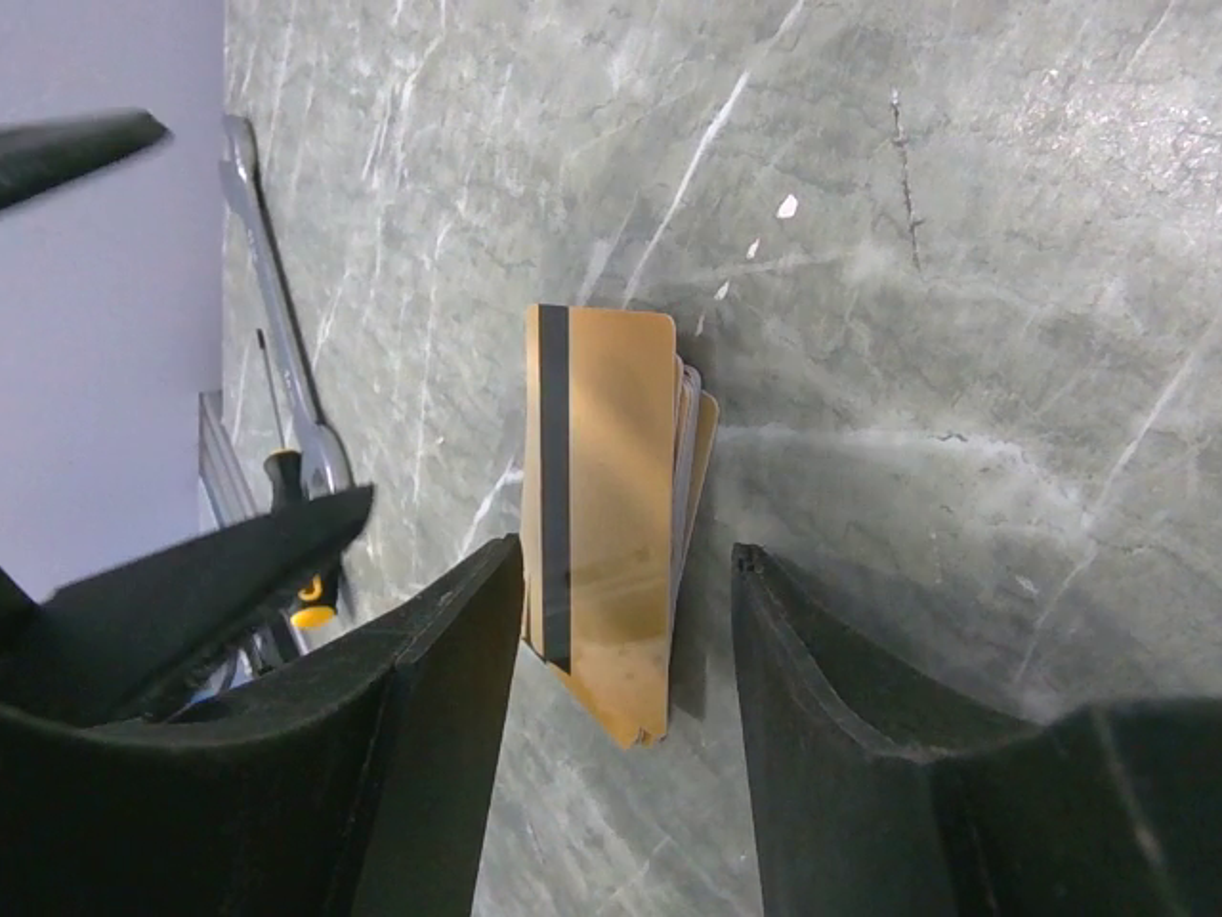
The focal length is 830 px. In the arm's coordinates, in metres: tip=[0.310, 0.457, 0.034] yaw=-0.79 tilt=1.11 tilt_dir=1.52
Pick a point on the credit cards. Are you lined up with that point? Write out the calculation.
Credit cards: pixel (606, 497)
Going straight down, the gripper lands at: (683, 547)
Offset right in the picture ≈ -0.014 m
Offset up in the picture ≈ 0.007 m
Picture right, in the arm's axes = (cos(yaw), sin(yaw)) = (cos(-0.79), sin(-0.79)) = (0.704, -0.710)
Picture up, in the arm's axes = (-sin(yaw), cos(yaw)) = (0.710, 0.704)
Move = offset right · picture right + offset up · picture up = -0.014 · (0.704, -0.710) + 0.007 · (0.710, 0.704) = (-0.005, 0.015) m
New position = tip + move = (0.310, 0.457) + (-0.005, 0.015) = (0.305, 0.472) m
Distance to move = √((-0.005)² + 0.015²) = 0.016 m
Lined up (within 0.02 m)? 0.016 < 0.02, so yes
